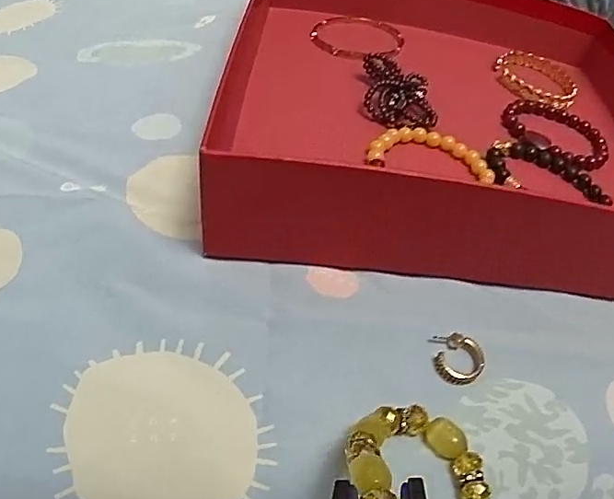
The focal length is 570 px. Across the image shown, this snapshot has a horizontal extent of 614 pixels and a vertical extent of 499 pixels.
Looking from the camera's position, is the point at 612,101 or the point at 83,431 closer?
the point at 83,431

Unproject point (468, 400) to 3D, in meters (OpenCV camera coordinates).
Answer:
(0.054, 0.051, 0.181)

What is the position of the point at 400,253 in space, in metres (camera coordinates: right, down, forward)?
(0.034, 0.001, 0.206)

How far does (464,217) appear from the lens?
191 mm

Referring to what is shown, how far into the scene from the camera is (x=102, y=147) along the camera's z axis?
25.0 centimetres

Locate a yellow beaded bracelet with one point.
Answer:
(443, 441)

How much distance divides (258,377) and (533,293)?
11.7cm

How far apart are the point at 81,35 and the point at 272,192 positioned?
0.763 ft

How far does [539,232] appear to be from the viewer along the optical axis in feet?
0.635

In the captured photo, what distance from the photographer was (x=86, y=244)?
0.210 metres

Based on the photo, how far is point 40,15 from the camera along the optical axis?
1.156 feet

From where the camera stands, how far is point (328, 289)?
0.206 metres

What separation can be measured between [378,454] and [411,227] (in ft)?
0.258

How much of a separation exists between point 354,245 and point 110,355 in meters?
0.093

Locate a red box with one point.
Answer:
(468, 239)

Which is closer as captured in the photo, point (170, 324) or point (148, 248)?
point (170, 324)

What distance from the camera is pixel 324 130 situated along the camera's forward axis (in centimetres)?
27.4

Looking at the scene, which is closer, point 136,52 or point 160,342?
point 160,342

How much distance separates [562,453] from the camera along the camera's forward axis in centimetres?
17.0
